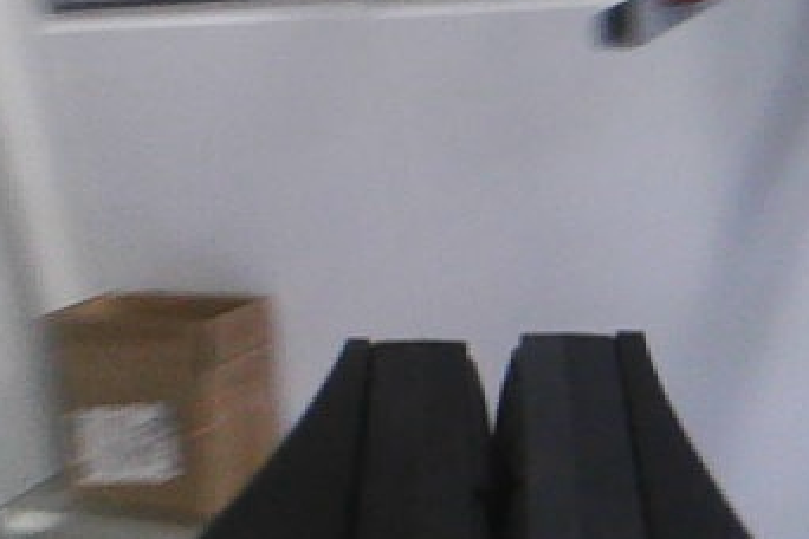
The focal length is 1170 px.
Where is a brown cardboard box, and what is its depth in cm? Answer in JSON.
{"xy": [169, 407], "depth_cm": 120.2}
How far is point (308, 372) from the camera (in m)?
1.264
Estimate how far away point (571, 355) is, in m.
0.110
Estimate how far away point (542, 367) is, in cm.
10.6
